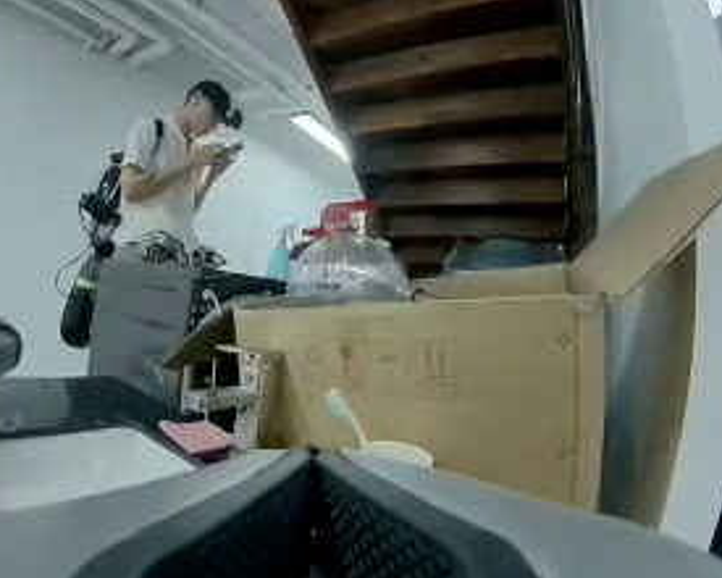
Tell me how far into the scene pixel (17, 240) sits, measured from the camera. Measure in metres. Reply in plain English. It's about 1.71 meters away.
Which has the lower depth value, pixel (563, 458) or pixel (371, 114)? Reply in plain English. Going with pixel (563, 458).
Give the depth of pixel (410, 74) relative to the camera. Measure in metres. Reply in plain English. Close to 1.70 meters.
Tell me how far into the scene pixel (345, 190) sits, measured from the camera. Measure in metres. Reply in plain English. It's about 3.92 meters away.
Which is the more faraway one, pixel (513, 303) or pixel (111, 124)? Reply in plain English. Pixel (111, 124).
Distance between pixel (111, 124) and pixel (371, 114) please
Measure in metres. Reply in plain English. They're about 1.65 meters apart.
